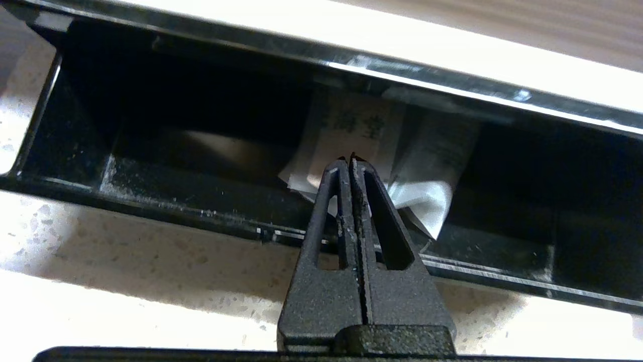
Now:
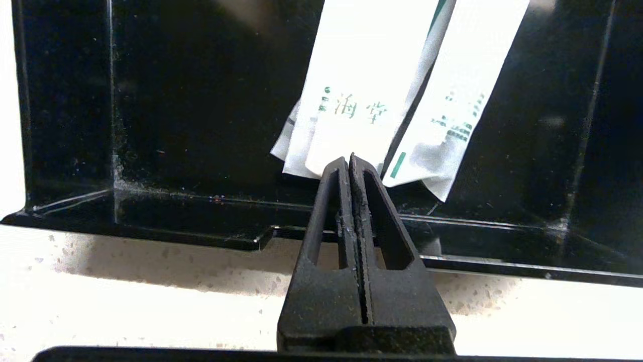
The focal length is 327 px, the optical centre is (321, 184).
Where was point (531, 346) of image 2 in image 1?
out of view
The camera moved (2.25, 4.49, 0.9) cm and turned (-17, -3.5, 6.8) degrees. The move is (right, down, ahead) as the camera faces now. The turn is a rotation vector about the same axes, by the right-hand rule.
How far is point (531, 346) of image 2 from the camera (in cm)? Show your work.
In image 1: out of view, so can't triangulate
Estimated depth ≈ 15.3 cm
